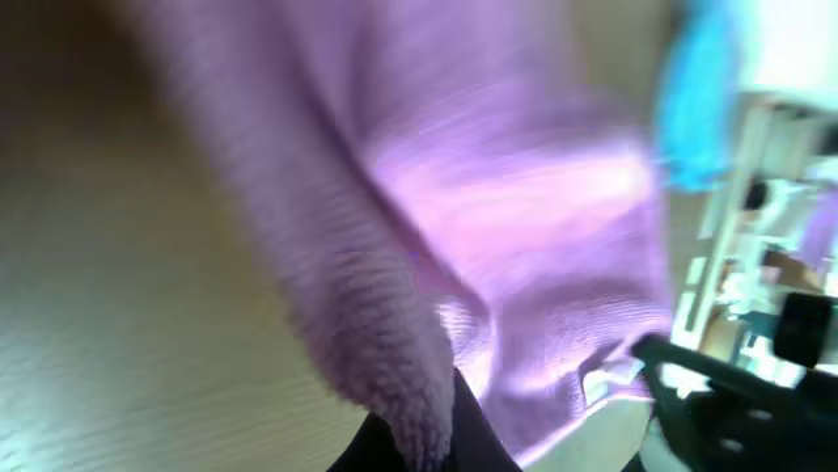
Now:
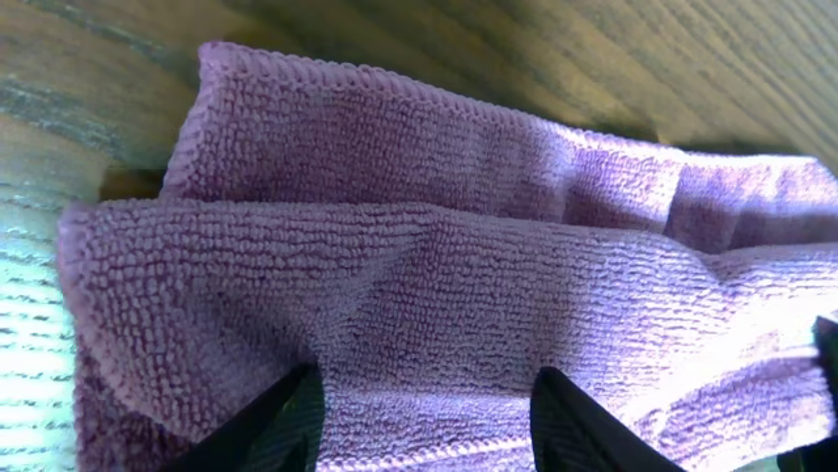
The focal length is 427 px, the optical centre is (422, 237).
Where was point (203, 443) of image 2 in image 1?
on the gripper
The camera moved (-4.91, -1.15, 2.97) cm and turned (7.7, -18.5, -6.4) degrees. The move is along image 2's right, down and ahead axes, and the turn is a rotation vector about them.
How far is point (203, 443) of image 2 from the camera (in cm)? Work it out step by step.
In image 1: it moves with the camera, so can't triangulate
Estimated depth ≈ 6.0 cm
